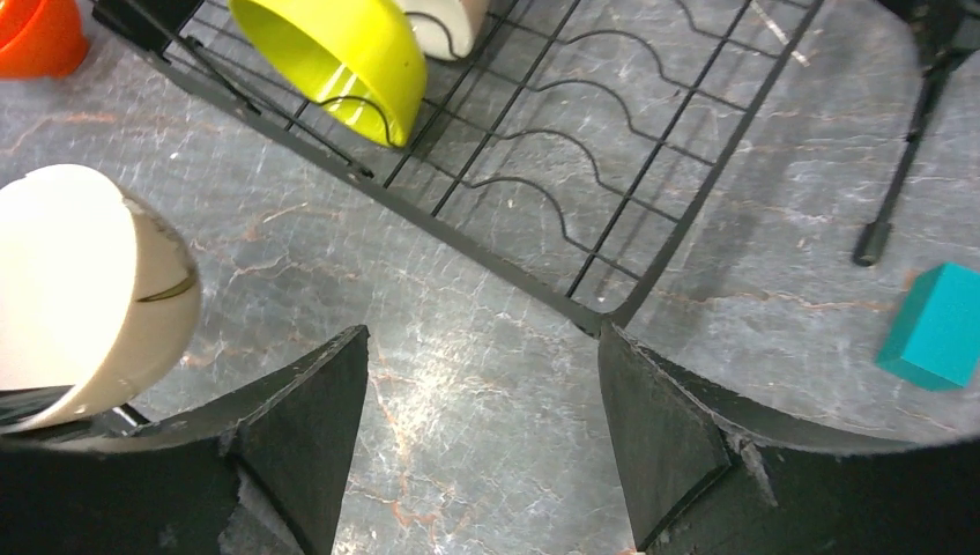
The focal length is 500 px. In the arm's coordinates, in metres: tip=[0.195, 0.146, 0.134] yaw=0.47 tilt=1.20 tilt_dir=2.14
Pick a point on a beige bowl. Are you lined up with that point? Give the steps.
Beige bowl: pixel (99, 286)
Where the gripper would land if it went straight down: (540, 379)
Offset right in the picture ≈ -0.183 m
Offset up in the picture ≈ 0.033 m
Picture right, in the arm's axes = (cos(yaw), sin(yaw)) = (cos(0.47), sin(0.47)) = (0.892, 0.453)
Picture up, in the arm's axes = (-sin(yaw), cos(yaw)) = (-0.453, 0.892)
Move = offset right * picture right + offset up * picture up = -0.183 * (0.892, 0.453) + 0.033 * (-0.453, 0.892) = (-0.178, -0.053) m
Goal = tip + move = (0.195, 0.146) + (-0.178, -0.053) = (0.017, 0.093) m
Distance to move = sqrt((-0.178)^2 + (-0.053)^2) = 0.186 m
Lined up (within 0.02 m)? 0.186 >= 0.02, so no
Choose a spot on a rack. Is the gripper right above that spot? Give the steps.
Rack: pixel (556, 170)
Where the gripper would land if it went straight down: (540, 379)
Offset right in the picture ≈ 0.013 m
Offset up in the picture ≈ 0.123 m
Picture right, in the arm's axes = (cos(yaw), sin(yaw)) = (cos(0.47), sin(0.47)) = (0.892, 0.453)
Picture up, in the arm's axes = (-sin(yaw), cos(yaw)) = (-0.453, 0.892)
Move = offset right * picture right + offset up * picture up = 0.013 * (0.892, 0.453) + 0.123 * (-0.453, 0.892) = (-0.044, 0.116) m
Goal = tip + move = (0.195, 0.146) + (-0.044, 0.116) = (0.151, 0.262) m
Distance to move = sqrt((-0.044)^2 + 0.116^2) = 0.124 m
Lined up (within 0.02 m)? 0.124 >= 0.02, so no
